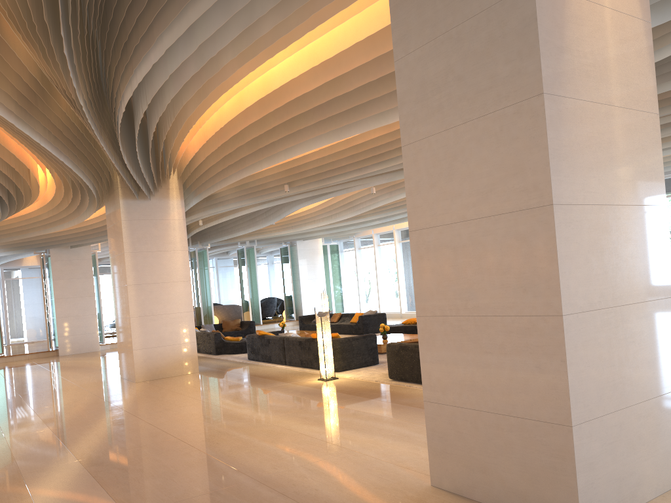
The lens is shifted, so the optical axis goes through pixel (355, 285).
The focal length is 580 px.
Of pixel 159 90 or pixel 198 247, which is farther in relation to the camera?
pixel 198 247

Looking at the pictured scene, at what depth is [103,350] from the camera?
65.5ft

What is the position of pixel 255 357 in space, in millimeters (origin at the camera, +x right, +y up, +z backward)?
(-2200, -1598, -12736)

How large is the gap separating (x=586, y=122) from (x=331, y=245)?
2249 centimetres

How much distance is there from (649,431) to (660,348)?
21.5 inches

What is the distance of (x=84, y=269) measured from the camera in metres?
19.5

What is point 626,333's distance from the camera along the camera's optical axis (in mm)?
3603

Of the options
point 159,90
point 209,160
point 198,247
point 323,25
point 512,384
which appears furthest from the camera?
point 198,247

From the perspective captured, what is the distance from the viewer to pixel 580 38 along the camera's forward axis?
3.48 m

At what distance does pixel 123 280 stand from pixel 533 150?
974cm

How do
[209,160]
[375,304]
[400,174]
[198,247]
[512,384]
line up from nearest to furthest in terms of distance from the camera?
1. [512,384]
2. [209,160]
3. [400,174]
4. [198,247]
5. [375,304]

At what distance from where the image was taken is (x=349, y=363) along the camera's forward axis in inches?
401

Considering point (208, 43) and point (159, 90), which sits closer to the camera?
point (208, 43)

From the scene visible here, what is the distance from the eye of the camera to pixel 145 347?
11.3 metres

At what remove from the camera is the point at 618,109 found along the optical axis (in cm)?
368

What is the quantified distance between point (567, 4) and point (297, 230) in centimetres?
1695

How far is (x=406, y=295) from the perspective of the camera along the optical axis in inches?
898

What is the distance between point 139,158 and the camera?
8.59 meters

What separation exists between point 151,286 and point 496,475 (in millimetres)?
9143

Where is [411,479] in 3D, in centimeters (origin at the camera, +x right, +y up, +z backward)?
(43, -149, -443)

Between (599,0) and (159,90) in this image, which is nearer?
(599,0)

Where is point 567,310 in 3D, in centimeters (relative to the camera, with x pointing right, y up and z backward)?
(119, -14, -327)

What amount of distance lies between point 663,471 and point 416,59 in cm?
322
